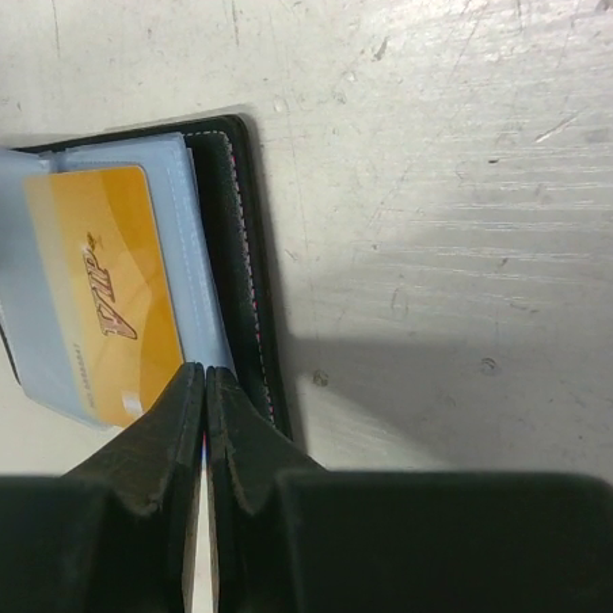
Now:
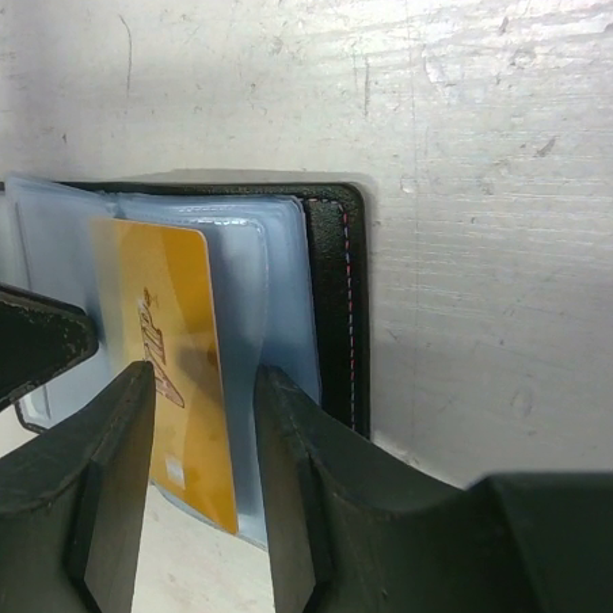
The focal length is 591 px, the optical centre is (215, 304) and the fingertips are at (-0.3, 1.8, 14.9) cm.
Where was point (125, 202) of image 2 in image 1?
[58, 158]
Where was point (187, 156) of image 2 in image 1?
[111, 107]
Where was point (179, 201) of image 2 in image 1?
[99, 151]
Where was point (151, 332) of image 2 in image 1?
[97, 275]
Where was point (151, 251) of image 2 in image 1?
[92, 197]
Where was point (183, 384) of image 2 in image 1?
[135, 320]
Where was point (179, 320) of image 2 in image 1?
[128, 260]
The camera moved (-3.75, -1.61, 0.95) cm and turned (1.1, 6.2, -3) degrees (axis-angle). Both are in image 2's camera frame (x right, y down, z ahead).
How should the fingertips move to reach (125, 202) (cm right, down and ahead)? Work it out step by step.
Match in image 1: (58, 158)
Lens distortion: small
Without the rotation = (58, 158) rotated by (-1.1, -6.2, 3) degrees = (-4, 155)
Shift in x = -4 - 125 = -129 px
Pixels from centre = -4 - 215 = -219 px
Depth = (focal length * move right - pixels from centre * move ahead) / shift = (591 * (-3.75) - (-219) * 0.95) / (-129) = (-2216.25 - (-208.05)) / (-129) = -2008.2 / (-129) = 15.6 cm
Right of the camera = (x - centre x) * depth / focal length = (125 - 215) * 15.6 / 591 = -2.4 cm
Down from the camera = (y - centre y) * depth / focal length = (202 - 304) * 15.6 / 591 = -2.7 cm
Offset = (right, down, depth) - fingertips = (-2.4, -2.7, 15.6) - (-0.3, 1.8, 14.9) = (-2.1, -4.5, 0.7) cm
Between the fingers? no
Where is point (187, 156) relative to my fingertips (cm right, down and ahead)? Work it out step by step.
Match in image 1: (111, 107)
Lens distortion: small
Without the rotation = (111, 107) rotated by (-1.1, -6.2, 3) degrees = (55, 108)
Shift in x = 55 - 187 = -132 px
Pixels from centre = 55 - 215 = -160 px
Depth = (focal length * move right - pixels from centre * move ahead) / shift = (591 * (-3.75) - (-160) * 0.95) / (-132) = (-2216.25 - (-152)) / (-132) = -2064.25 / (-132) = 15.6 cm
Right of the camera = (x - centre x) * depth / focal length = (187 - 215) * 15.6 / 591 = -0.7 cm
Down from the camera = (y - centre y) * depth / focal length = (156 - 304) * 15.6 / 591 = -3.9 cm
Offset = (right, down, depth) - fingertips = (-0.7, -3.9, 15.6) - (-0.3, 1.8, 14.9) = (-0.4, -5.7, 0.7) cm
Between the fingers? no
